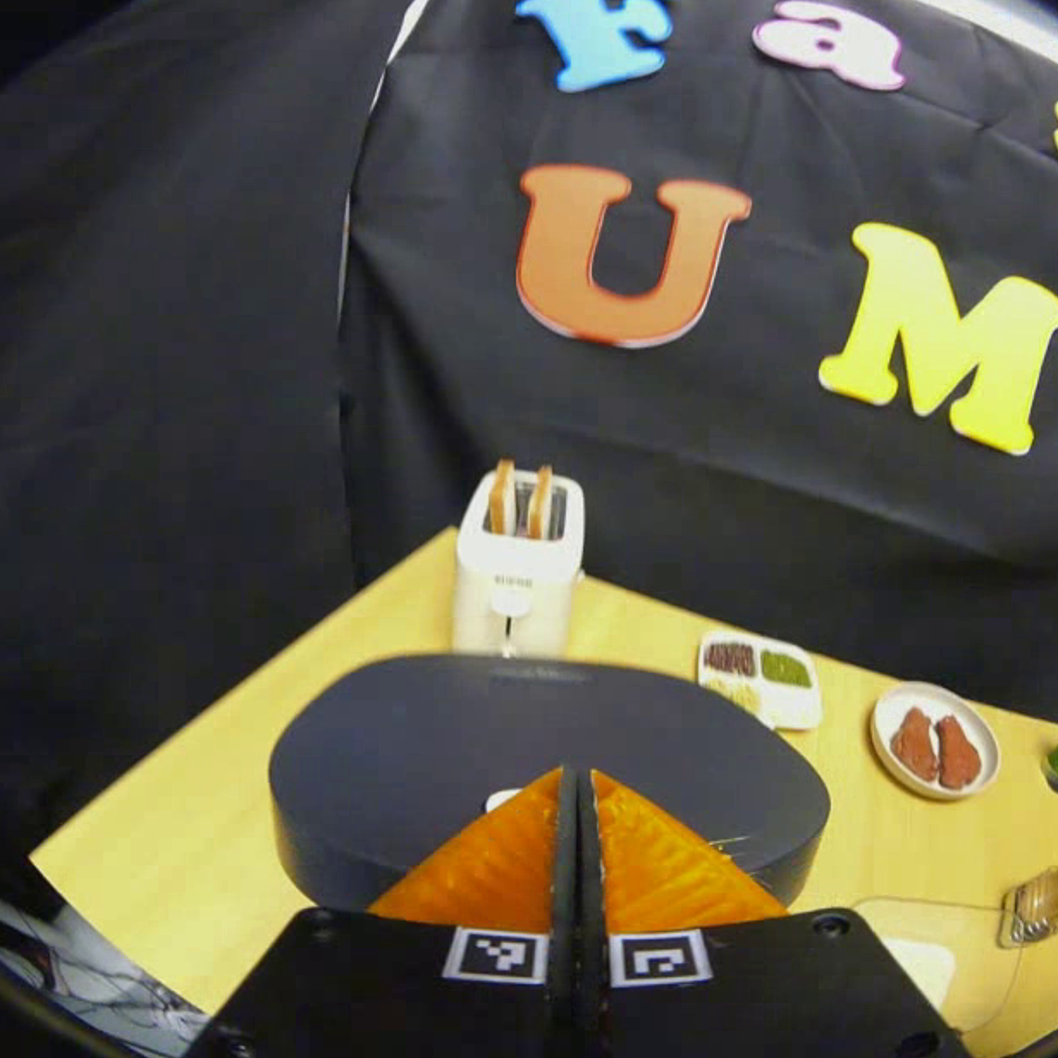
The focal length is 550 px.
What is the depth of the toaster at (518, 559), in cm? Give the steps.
Actual span ≈ 11.4 cm
Edge pixels: (457, 555), (580, 564)
Apparent span = √((580 − 457)² + (564 − 555)²) = 123 px
Depth = focal length × actual span ÷ apparent span = 550 × 11.4 ÷ 123 = 51.0 cm
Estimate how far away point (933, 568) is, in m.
0.72
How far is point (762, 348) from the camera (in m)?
0.68
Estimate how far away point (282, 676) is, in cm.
49.2
